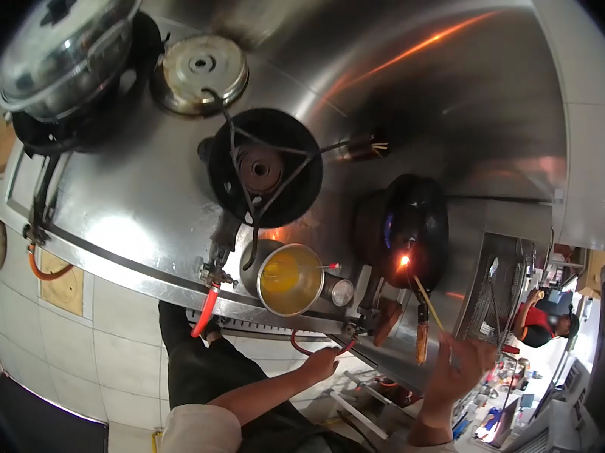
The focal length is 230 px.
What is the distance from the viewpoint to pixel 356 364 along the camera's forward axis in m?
1.80

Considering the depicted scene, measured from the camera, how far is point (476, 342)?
197 millimetres

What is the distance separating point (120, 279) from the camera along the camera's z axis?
345 mm

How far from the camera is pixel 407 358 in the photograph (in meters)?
0.80

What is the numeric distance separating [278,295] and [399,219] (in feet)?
1.11

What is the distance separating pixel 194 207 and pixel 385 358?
925 millimetres

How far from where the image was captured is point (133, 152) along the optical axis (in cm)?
35.9

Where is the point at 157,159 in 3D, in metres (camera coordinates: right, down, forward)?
(-0.291, -0.138, 0.388)

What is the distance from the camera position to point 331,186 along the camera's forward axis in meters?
0.59

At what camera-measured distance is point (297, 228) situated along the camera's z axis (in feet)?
1.80

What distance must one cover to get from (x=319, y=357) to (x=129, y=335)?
3.413ft

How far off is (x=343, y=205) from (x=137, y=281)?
0.51 metres

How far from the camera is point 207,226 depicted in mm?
446

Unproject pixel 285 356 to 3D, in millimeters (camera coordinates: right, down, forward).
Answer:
(-98, 730, 1155)

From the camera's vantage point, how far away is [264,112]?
0.47 metres

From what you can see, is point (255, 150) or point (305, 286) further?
point (305, 286)

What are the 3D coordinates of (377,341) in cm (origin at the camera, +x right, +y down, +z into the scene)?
(25.5, 39.1, 69.1)

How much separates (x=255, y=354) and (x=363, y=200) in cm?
101.1

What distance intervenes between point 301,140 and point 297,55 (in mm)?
864

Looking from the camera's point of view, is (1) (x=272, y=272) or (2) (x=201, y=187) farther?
(1) (x=272, y=272)
